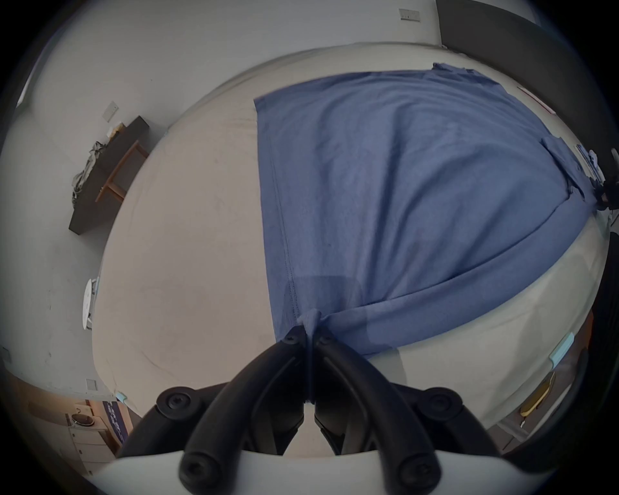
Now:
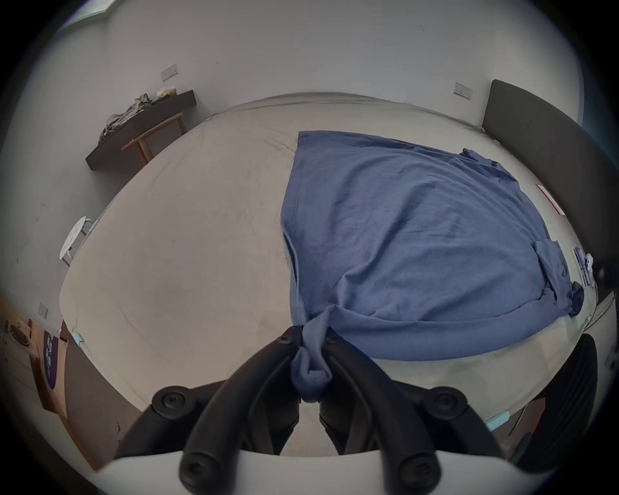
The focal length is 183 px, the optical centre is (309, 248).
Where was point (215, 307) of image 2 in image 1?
[221, 316]
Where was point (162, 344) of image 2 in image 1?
[187, 375]
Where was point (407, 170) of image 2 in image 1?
[384, 95]
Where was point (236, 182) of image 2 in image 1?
[206, 174]
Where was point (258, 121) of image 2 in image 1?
[212, 111]
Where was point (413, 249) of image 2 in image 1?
[426, 168]
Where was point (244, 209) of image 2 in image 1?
[220, 197]
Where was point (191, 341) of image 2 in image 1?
[211, 362]
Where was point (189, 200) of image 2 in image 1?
[167, 214]
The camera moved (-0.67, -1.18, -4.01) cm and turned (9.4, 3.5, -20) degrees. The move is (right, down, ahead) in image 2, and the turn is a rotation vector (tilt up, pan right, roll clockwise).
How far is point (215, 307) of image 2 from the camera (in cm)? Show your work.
In image 1: (221, 316)
Lens distortion: too large to triangulate
Depth by eye ≈ 16.7 cm
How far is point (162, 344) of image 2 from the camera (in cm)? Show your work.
In image 1: (187, 375)
Lens distortion: too large to triangulate
Depth by eye ≈ 13.8 cm
